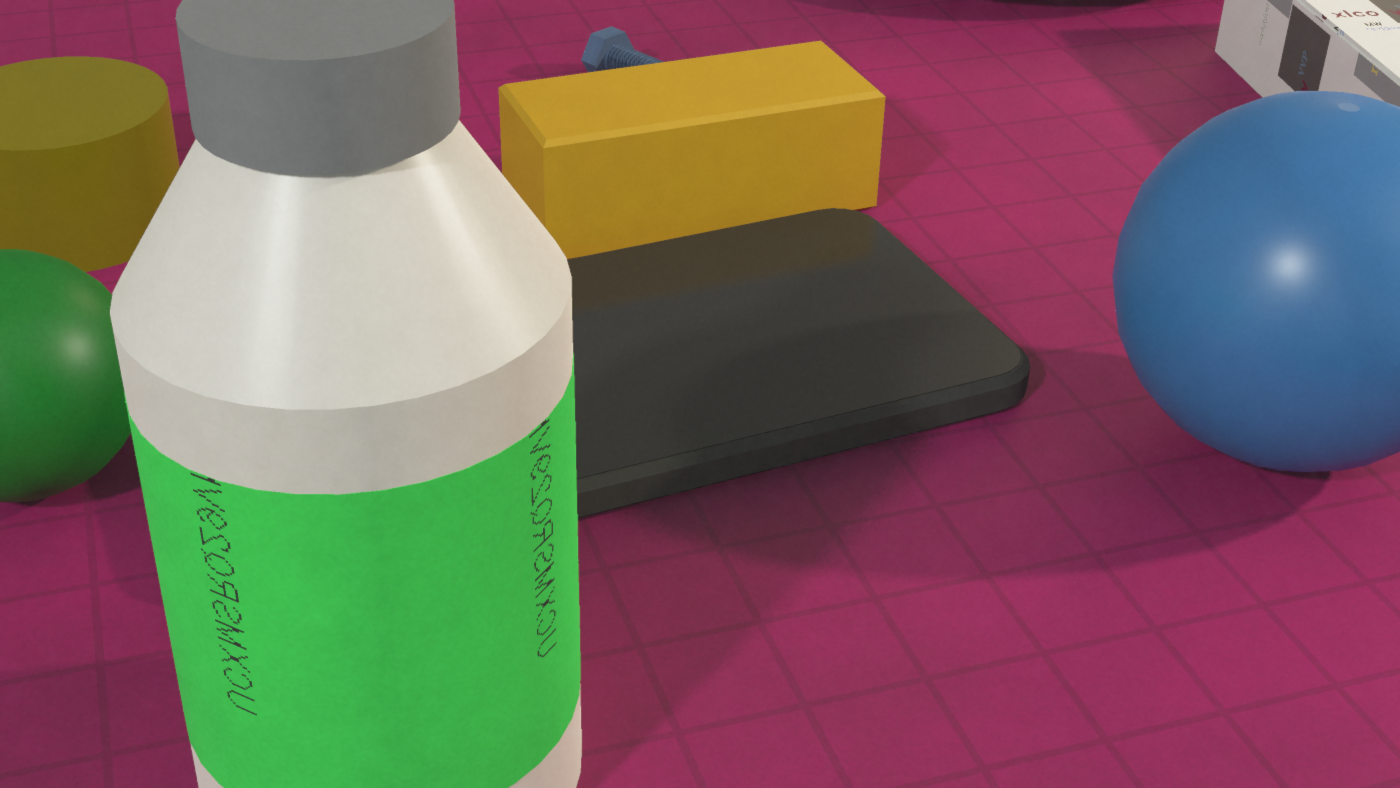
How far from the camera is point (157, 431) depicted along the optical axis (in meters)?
0.20

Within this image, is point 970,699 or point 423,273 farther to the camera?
point 970,699

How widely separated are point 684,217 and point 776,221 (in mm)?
20

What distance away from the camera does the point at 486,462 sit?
205 millimetres

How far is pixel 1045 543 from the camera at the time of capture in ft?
1.00

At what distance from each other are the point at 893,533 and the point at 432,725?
109 mm

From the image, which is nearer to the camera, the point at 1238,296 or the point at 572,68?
the point at 1238,296

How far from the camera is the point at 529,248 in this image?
209mm

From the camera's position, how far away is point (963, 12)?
0.51 m

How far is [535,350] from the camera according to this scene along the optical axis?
205mm

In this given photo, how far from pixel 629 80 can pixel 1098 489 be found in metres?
0.14

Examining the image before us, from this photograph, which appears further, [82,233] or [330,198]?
[82,233]

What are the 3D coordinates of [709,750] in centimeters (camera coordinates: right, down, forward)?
(0.1, 5.2, 26.2)

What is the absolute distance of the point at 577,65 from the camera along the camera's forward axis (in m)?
0.47

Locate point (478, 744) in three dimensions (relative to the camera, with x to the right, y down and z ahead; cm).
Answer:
(-2.8, 4.4, 22.7)

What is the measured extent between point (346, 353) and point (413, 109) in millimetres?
27

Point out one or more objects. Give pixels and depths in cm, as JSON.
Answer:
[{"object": "bottle", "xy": [354, 416], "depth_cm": 19.4}, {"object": "block", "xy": [691, 145], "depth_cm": 37.9}]

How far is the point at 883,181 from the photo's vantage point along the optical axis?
1.374 feet
